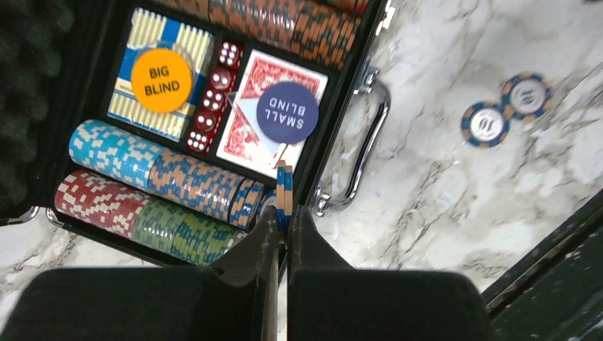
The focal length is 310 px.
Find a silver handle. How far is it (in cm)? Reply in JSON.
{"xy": [325, 202], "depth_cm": 24.5}
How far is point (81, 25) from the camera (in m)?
0.233
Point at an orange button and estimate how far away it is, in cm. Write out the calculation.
Location: (162, 74)
Endpoints: (161, 48), (161, 111)
Span in the image = 111 − 48 = 63 px
Actual span ≈ 4.8 cm
Distance = focal length × actual span / span in the image = 310 × 4.8 / 63 = 23.6 cm
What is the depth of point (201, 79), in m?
0.247
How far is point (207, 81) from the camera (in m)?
0.248
